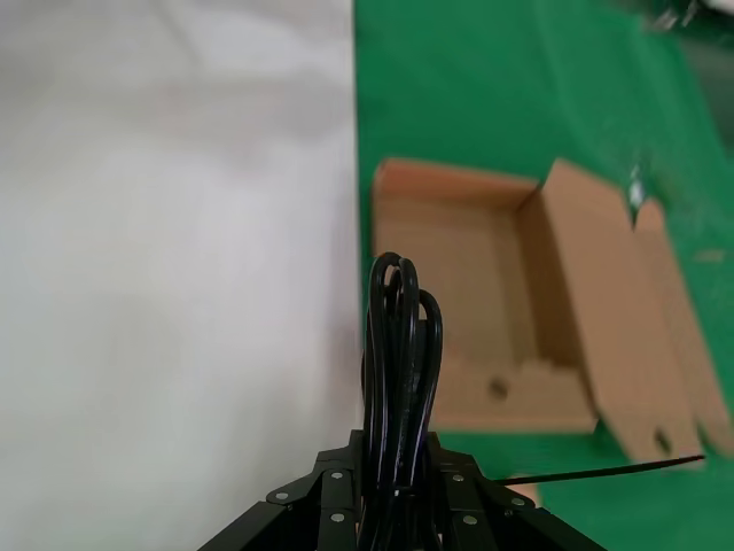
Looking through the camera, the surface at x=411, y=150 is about 51.8 cm away.
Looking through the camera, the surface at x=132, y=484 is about 30.4 cm away.
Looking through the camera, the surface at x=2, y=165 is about 37.2 cm away.
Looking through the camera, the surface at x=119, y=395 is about 32.5 cm away.
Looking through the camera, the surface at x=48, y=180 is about 37.8 cm away.
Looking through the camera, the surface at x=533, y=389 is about 37.6 cm away.
